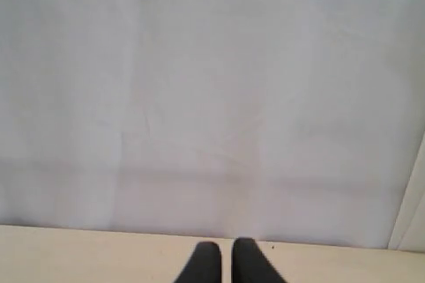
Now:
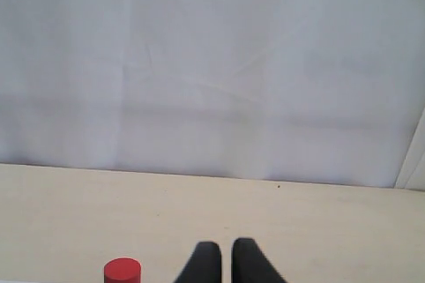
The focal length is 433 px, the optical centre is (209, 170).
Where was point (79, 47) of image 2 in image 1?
[80, 112]
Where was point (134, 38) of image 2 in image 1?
[133, 104]
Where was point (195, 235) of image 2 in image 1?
out of view
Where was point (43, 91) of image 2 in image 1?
[43, 154]
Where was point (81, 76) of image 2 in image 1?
[81, 139]
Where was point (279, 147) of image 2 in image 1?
[273, 208]
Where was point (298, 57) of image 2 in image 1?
[289, 123]
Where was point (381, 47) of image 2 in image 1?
[367, 114]
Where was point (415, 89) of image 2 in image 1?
[402, 153]
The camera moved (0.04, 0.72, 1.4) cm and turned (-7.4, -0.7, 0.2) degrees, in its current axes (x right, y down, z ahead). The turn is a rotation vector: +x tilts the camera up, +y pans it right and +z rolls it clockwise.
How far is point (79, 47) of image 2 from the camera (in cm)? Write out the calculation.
In image 1: (80, 112)
Lens distortion: small
With the camera's turn undone = (80, 112) rotated by (7.4, 0.7, -0.2) degrees = (82, 55)
Parallax in y = 55 - 47 = 8 px, too small to triangulate
Estimated depth ≈ 65.0 cm
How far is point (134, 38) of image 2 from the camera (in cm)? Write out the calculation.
In image 1: (133, 104)
Lens distortion: small
With the camera's turn undone = (133, 104) rotated by (7.4, 0.7, -0.2) degrees = (136, 46)
Parallax in y = 46 - 38 = 8 px, too small to triangulate
Estimated depth ≈ 64.4 cm
